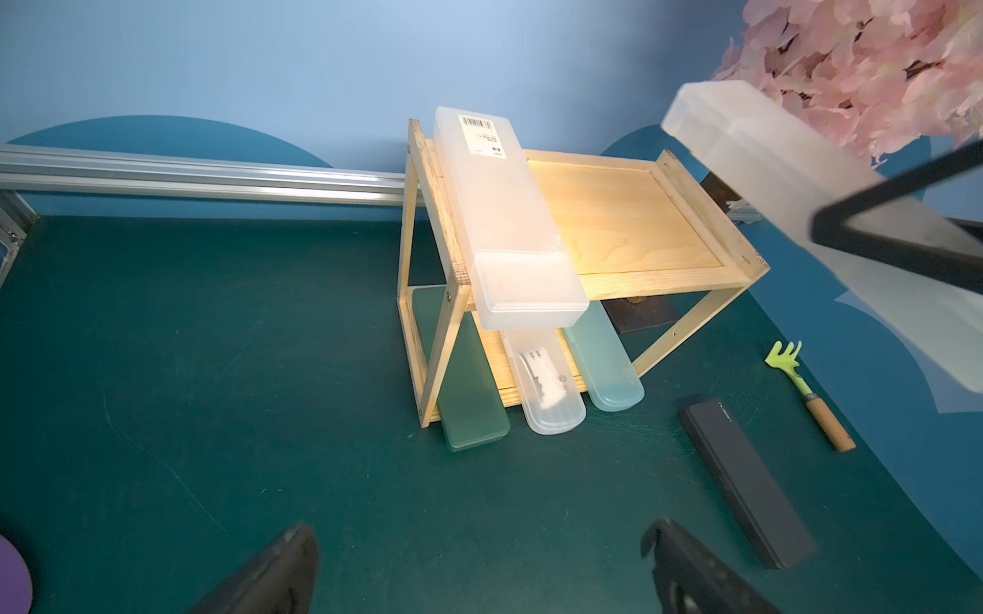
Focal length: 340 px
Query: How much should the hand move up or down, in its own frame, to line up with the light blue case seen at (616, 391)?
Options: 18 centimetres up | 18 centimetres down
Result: 18 centimetres down
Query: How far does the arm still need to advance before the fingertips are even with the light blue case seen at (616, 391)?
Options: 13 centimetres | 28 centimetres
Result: 28 centimetres
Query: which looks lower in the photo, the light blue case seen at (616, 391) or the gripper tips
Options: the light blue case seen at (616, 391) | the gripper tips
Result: the gripper tips
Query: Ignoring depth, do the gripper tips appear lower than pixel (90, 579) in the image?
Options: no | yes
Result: no
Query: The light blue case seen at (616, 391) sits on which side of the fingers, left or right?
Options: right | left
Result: right
